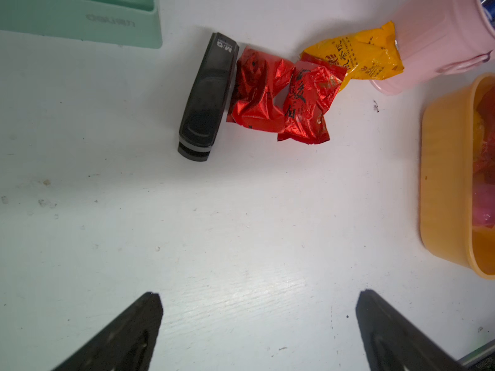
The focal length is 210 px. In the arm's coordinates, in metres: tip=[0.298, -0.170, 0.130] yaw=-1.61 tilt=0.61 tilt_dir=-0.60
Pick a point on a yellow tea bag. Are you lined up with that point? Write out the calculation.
Yellow tea bag: at (362, 54)
Spot straight below the gripper: (219, 240)
Offset right in the picture ≈ 0.140 m
Offset up in the picture ≈ 0.181 m
Picture right, in the arm's axes = (cos(yaw), sin(yaw)) = (cos(-1.61), sin(-1.61)) = (-0.039, -0.999)
Picture up, in the arm's axes = (-sin(yaw), cos(yaw)) = (0.999, -0.039)
Move = offset right × picture right + offset up × picture up = 0.140 × (-0.039, -0.999) + 0.181 × (0.999, -0.039) = (0.175, -0.147) m
Goal = tip + move = (0.298, -0.170) + (0.175, -0.147) = (0.473, -0.317) m
Length of the move = √(0.175² + (-0.147)²) = 0.229 m
Lined up (within 0.02 m)? 0.229 ≥ 0.02, so no
